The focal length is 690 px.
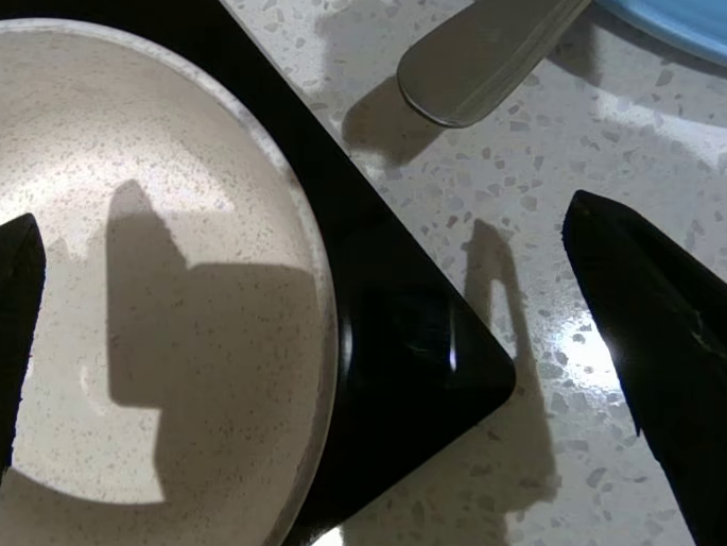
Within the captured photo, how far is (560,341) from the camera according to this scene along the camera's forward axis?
16.6cm

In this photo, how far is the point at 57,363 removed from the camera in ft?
0.522

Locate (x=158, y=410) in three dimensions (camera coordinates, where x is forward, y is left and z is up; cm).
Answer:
(15.8, 4.8, -3.2)

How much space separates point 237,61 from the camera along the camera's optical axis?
0.172 meters

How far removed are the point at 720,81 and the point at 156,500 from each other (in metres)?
0.158

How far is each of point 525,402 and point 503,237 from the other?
3.8cm

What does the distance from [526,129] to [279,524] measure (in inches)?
4.18

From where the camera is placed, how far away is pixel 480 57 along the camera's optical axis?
0.132 meters

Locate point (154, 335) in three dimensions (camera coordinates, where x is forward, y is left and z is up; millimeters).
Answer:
(159, 49, -15)

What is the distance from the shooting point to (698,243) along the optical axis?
0.166 metres

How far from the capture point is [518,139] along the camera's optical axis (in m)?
0.171

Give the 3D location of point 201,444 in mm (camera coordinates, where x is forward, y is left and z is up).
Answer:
(156, 37, -39)

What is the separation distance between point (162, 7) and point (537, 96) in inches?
3.74

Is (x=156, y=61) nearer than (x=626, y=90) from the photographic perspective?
Yes

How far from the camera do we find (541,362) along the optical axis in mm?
165

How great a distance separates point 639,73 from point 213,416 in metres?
0.124

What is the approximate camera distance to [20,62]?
126 mm

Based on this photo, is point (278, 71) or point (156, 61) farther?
point (278, 71)

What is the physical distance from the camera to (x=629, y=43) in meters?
0.170

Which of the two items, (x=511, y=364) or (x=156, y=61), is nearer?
(x=156, y=61)

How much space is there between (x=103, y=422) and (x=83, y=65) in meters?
0.081
